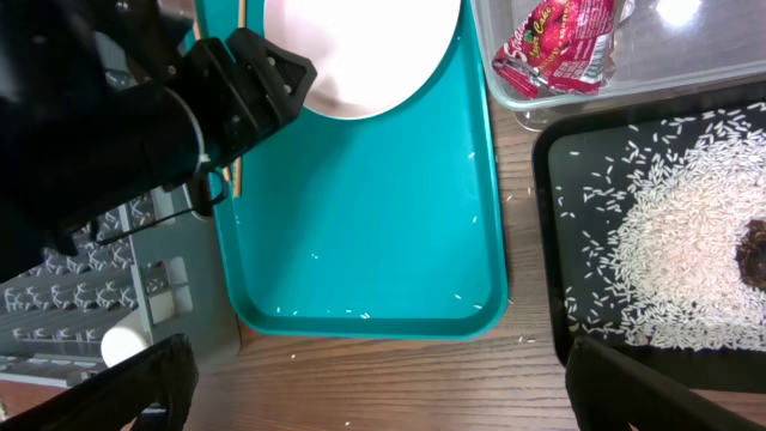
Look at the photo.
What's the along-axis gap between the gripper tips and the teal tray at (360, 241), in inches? About 10.2 inches, forward only.
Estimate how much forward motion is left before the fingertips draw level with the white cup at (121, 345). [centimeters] 21.4 centimeters in the pointing direction.
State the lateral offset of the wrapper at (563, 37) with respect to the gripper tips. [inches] From here, 4.1 inches to the right.
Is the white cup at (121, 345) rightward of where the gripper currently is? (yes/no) No
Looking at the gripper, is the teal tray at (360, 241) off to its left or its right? For the teal tray at (360, 241), it's left.
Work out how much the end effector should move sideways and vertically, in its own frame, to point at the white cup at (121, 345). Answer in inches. Go 10.0 inches to the left and 7.9 inches down.
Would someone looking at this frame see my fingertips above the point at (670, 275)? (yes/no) No.
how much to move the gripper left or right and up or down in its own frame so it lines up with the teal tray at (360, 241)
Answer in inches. The alignment correction needed for the teal tray at (360, 241) in the gripper's frame is 0.8 inches to the left and 4.3 inches down.
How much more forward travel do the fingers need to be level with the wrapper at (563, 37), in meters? Estimated 0.169 meters.
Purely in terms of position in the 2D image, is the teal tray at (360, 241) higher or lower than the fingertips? In the 2D image, the teal tray at (360, 241) appears higher than the fingertips.
